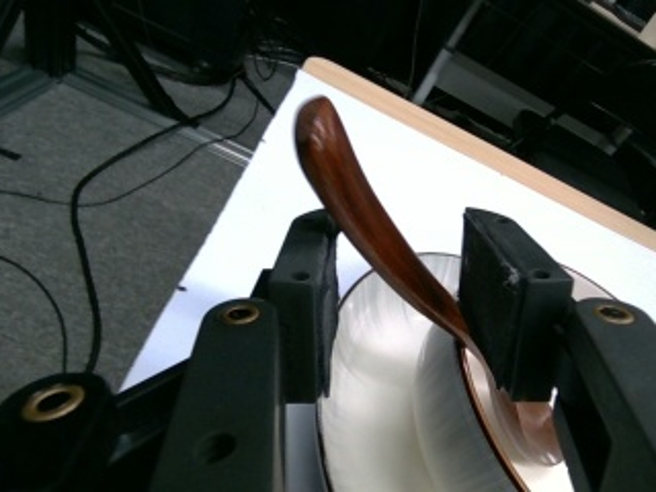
point (148, 372) → point (449, 404) length (centimeters)	10
point (585, 357) z distance from camera (centimeters)	6
viewer distance to point (449, 404) (centimeters)	12
